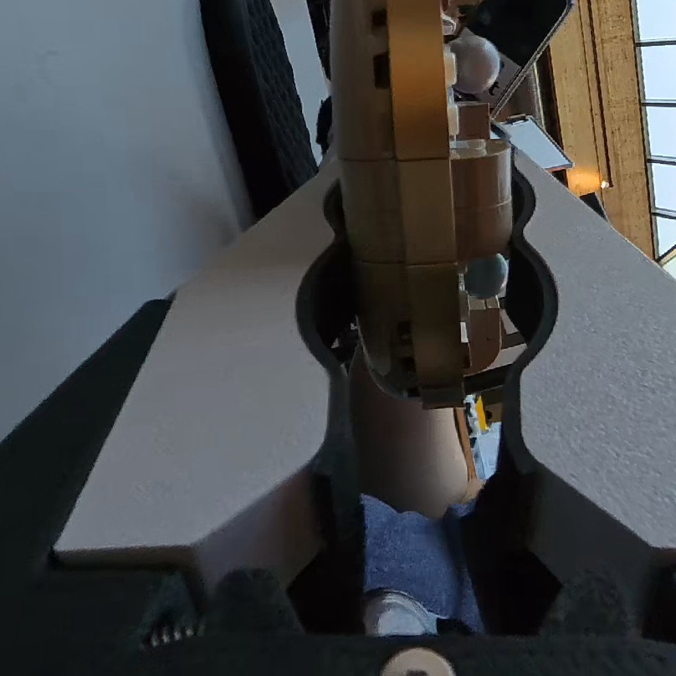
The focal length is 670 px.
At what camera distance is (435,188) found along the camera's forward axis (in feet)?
0.308

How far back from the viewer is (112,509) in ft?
0.247

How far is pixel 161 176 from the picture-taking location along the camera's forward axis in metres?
0.244

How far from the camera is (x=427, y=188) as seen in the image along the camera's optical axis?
0.094 m

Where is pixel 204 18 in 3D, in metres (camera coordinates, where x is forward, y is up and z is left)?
(0.321, 0.160, 0.064)

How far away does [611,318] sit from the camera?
3.40 inches

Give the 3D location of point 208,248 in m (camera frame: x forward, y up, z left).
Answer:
(0.284, 0.041, 0.050)

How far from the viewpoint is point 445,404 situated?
118 millimetres

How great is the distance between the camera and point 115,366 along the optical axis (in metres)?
0.090

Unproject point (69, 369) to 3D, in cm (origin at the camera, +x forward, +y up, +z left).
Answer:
(17.5, -0.4, 6.1)

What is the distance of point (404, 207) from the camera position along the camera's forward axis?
0.314 ft

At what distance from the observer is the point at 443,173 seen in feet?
0.305
